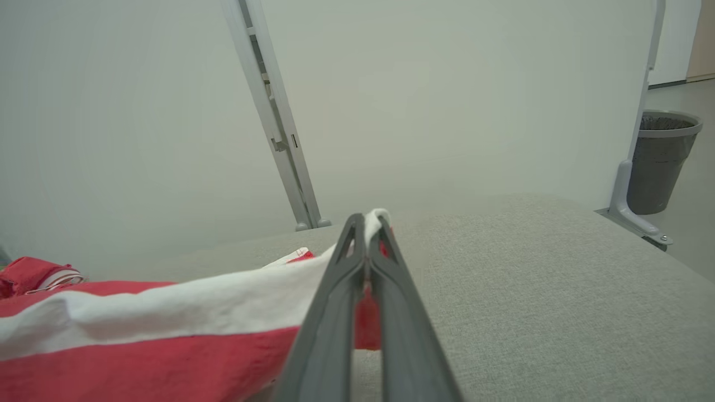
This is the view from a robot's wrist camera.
Looking through the camera, the spot at pixel column 271, row 66 is about 66.1 cm away.
The depth of the grey waste bin at column 662, row 162 is 79.0 cm.
The camera is separated from the spot at pixel column 179, row 103 by 68.3 cm.
From the camera's viewpoint, the closer of the spot at pixel column 68, row 258 and the spot at pixel column 228, row 72 is the spot at pixel column 228, row 72.
The estimated depth of the spot at pixel column 299, row 78 from the camera is 67.5 cm.
Of the spot at pixel column 229, row 188 and the spot at pixel column 481, row 32, the one with the larger depth is the spot at pixel column 229, row 188.
The segment joining the spot at pixel column 68, row 258 and the grey waste bin at column 662, row 162 has a length of 187.4 cm.
